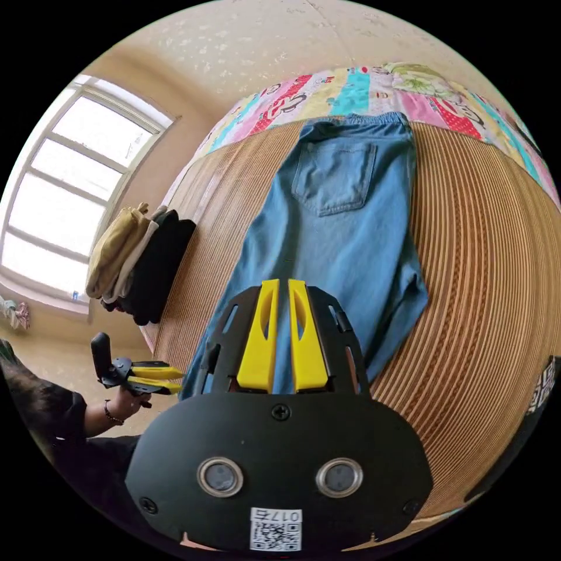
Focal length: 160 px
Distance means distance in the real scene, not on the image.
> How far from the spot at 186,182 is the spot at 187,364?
Just about 77.4 cm.
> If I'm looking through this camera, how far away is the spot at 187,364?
Its depth is about 32.4 cm.
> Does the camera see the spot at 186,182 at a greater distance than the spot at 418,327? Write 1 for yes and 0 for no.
1
